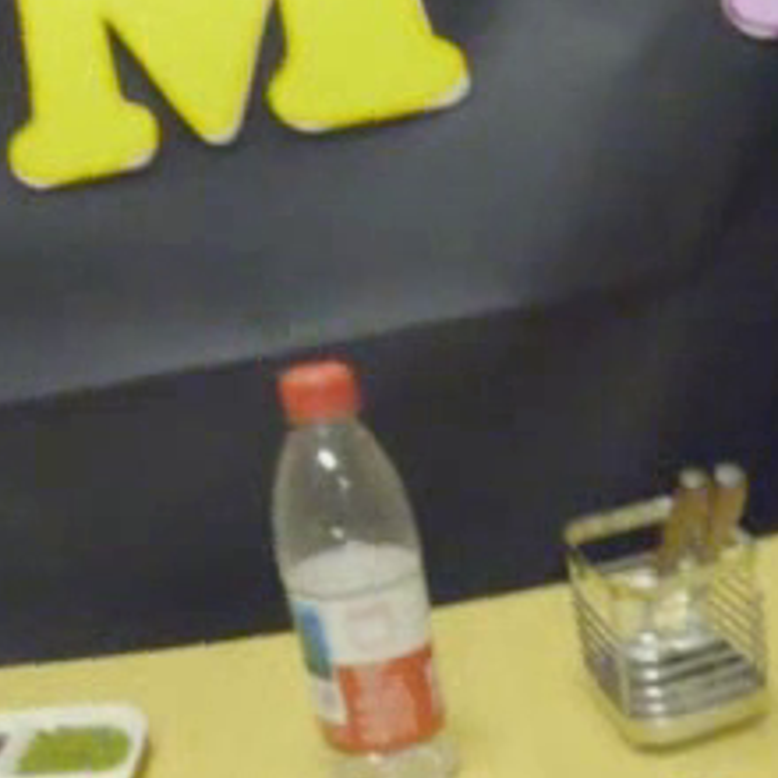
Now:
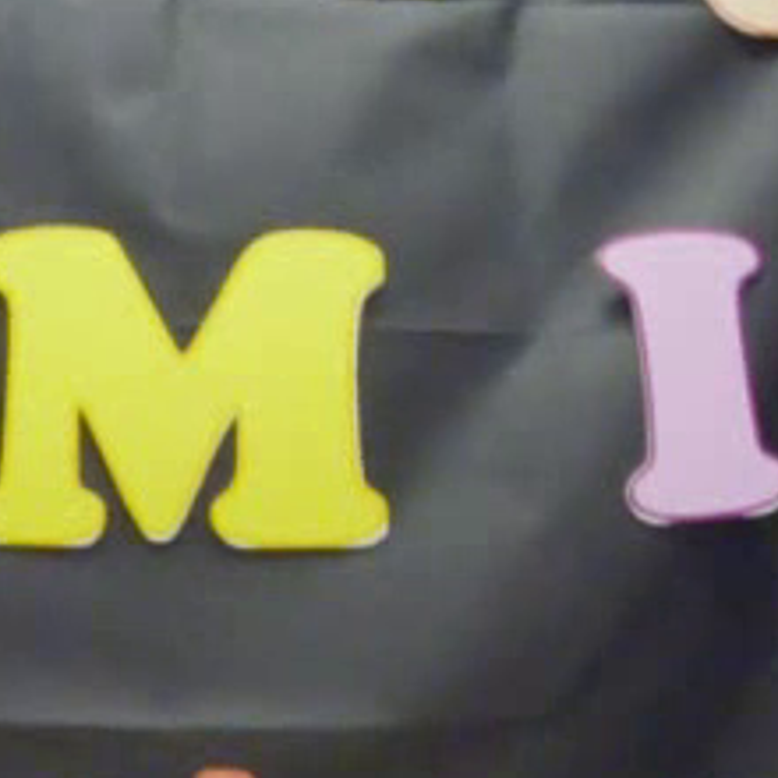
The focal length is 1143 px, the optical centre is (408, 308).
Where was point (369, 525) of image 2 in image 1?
[448, 80]
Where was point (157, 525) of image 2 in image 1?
[215, 125]
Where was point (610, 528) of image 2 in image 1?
[714, 47]
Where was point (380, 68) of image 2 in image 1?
out of view
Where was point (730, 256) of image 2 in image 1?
out of view
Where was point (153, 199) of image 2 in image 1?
out of view
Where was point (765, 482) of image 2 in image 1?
out of view
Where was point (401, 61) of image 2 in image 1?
out of view
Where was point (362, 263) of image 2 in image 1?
out of view
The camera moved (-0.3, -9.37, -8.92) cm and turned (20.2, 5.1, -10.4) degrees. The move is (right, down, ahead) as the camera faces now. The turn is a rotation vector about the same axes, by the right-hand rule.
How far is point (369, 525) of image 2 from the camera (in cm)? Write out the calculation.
Same point in image 1: (448, 80)
Lens distortion: too large to triangulate
Estimated depth ≈ 95.7 cm
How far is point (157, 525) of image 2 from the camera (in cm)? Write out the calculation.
Same point in image 1: (215, 125)
Lens distortion: too large to triangulate
Estimated depth ≈ 92.4 cm
